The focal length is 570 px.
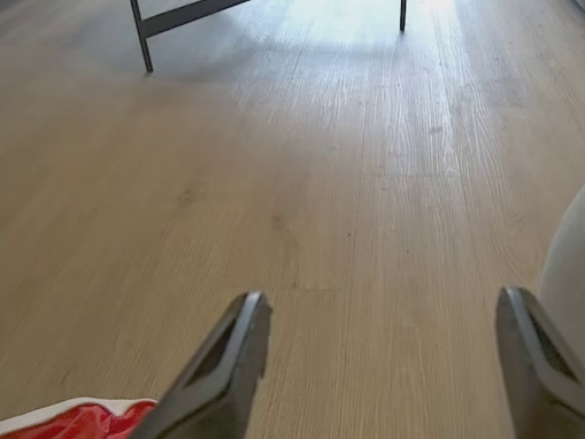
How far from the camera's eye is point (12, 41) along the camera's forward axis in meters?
1.657

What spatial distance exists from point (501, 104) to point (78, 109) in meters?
0.898

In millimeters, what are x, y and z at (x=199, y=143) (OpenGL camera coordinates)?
(-174, 145, -1128)

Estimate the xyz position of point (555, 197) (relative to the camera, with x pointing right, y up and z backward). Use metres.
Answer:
(0.435, 0.036, -0.901)

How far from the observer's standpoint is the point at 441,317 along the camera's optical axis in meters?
0.718

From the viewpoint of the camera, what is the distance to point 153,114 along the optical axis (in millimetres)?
1241

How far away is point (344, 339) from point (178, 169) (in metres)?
0.497

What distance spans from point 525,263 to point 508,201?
0.500 ft

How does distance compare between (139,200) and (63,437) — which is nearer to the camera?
(63,437)

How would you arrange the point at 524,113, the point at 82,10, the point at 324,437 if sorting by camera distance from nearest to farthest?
the point at 324,437 < the point at 524,113 < the point at 82,10

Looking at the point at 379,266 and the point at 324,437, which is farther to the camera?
the point at 379,266

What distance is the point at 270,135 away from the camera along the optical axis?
1140 mm

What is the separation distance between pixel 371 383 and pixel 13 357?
1.423 ft

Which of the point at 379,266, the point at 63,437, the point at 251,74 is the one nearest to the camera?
the point at 63,437

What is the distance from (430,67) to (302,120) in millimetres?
391

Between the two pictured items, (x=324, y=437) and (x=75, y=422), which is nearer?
(x=75, y=422)

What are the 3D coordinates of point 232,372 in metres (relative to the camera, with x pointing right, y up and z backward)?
(-0.009, -0.025, -0.094)

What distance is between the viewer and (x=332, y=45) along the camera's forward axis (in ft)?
4.924

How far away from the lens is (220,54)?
1495mm

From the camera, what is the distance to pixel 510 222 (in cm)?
86.0

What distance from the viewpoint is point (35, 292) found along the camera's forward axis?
0.833m

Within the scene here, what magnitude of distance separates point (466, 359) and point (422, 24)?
1200 millimetres

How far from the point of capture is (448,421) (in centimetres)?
59.7
